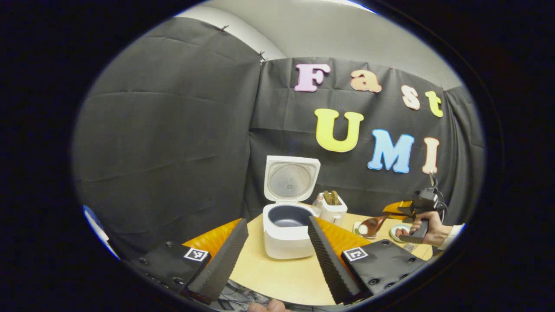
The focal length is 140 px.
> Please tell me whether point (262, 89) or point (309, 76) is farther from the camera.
Point (262, 89).
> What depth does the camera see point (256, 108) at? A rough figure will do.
122cm.
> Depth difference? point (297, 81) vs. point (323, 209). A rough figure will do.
36cm.
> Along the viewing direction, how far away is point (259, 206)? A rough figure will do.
126cm.
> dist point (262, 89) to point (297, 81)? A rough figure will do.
35cm.
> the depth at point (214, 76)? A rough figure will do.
74cm.
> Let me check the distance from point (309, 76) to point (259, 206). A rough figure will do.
146cm.
